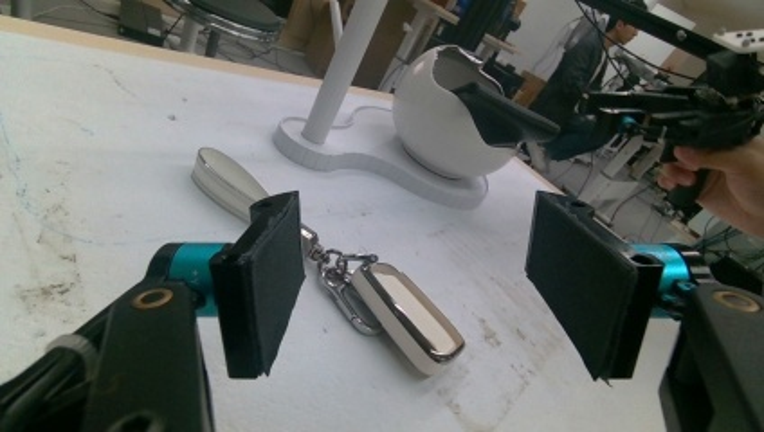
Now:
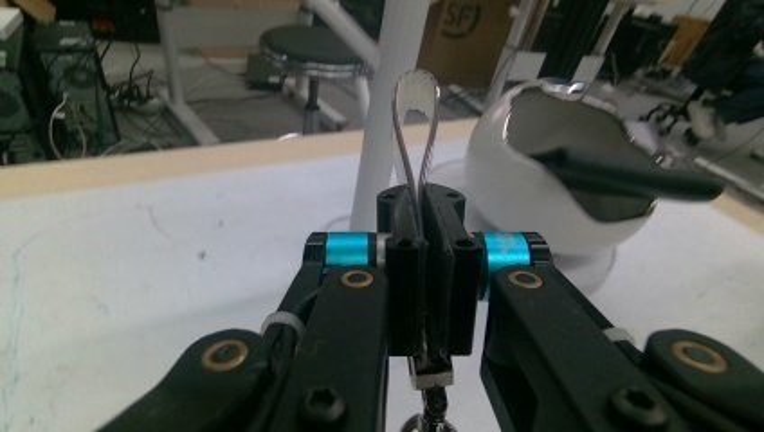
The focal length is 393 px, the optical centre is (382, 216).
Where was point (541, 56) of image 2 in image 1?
hidden
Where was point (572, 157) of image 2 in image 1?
[480, 88]
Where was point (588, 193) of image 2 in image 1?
[484, 121]
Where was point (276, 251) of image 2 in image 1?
[239, 130]
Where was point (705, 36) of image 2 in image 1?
[544, 89]
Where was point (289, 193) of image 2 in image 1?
[241, 95]
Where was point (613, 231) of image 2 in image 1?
[494, 155]
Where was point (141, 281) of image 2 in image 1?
[120, 121]
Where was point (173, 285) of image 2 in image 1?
[152, 131]
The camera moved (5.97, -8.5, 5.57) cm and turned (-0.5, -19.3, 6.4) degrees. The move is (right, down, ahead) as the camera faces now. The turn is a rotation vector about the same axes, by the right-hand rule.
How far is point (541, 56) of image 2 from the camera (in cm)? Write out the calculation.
Match in image 1: hidden, so can't triangulate
Depth by eye: about 208.8 cm
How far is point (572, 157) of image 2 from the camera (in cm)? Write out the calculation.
Match in image 1: (480, 88)
Lens distortion: small
Without the rotation = (480, 88) rotated by (0.5, 19.3, -6.4) degrees = (622, 44)
Parallax in y = 44 - 157 = -113 px
Pixels from centre = 44 - 216 = -172 px
Depth = (focal length * move down - pixels from centre * move ahead) / parallax = (393 * (-8.5) - (-172) * 5.57) / (-113) = (-3340.5 - (-958.04)) / (-113) = -2382.46 / (-113) = 21.1 cm
